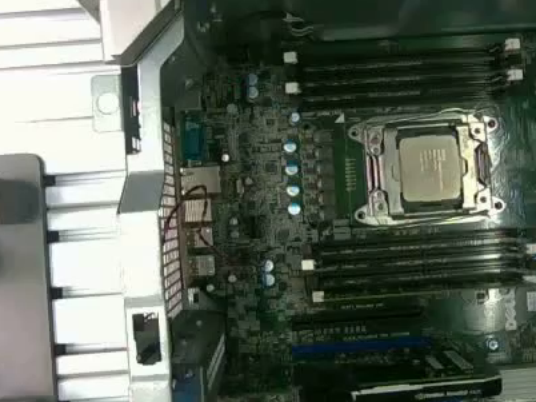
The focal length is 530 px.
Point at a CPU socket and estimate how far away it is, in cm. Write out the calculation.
Location: (427, 160)
Edges: (365, 172), (489, 164)
Span in pixels = √((489 − 365)² + (172 − 164)²) = 124 px
Actual span ≈ 8.4 cm
Distance from the camera = focal length × actual span / span in pixels = 530 × 8.4 / 124 = 35.9 cm
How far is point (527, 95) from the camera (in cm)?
36.3
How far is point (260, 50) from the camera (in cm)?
36.2
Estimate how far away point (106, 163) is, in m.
0.374
